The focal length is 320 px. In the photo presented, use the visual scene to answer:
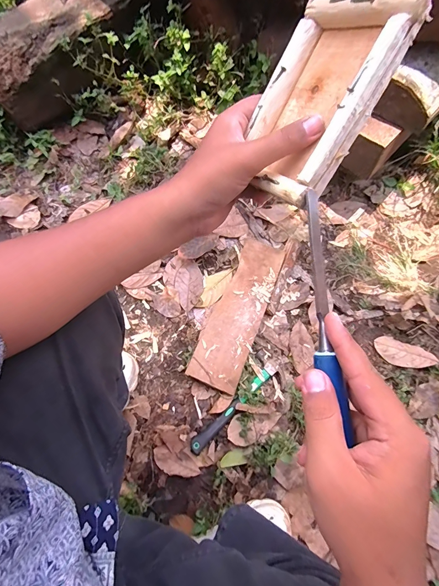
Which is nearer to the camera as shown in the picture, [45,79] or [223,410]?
[223,410]

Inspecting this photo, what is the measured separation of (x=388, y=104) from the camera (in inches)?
27.46

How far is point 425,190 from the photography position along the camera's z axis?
3.184ft

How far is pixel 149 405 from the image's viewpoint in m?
0.69

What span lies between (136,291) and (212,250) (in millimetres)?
227

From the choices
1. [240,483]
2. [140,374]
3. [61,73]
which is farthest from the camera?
[61,73]

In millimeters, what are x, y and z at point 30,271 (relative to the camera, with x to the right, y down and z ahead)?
(-160, -18, 259)

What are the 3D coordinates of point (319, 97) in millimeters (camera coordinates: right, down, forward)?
(81, -160, 261)

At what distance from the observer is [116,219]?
10.36 inches

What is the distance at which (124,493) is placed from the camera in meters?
0.57

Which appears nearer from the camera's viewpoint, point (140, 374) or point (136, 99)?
point (140, 374)

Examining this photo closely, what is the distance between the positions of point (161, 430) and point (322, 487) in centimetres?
52.4

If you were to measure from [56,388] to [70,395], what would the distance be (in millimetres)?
17

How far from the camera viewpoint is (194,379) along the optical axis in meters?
0.72

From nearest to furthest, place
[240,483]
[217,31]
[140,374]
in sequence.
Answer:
[240,483], [140,374], [217,31]

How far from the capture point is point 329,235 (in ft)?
3.00

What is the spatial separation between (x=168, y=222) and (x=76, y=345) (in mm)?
167

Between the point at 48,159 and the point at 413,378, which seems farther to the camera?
the point at 48,159

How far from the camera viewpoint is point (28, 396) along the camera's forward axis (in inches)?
12.01

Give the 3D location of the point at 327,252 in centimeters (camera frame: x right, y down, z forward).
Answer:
(29.4, -11.2, 88.7)

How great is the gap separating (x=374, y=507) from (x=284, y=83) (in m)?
0.32

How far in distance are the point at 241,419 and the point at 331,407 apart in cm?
51.8

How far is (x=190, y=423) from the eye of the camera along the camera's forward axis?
2.229ft
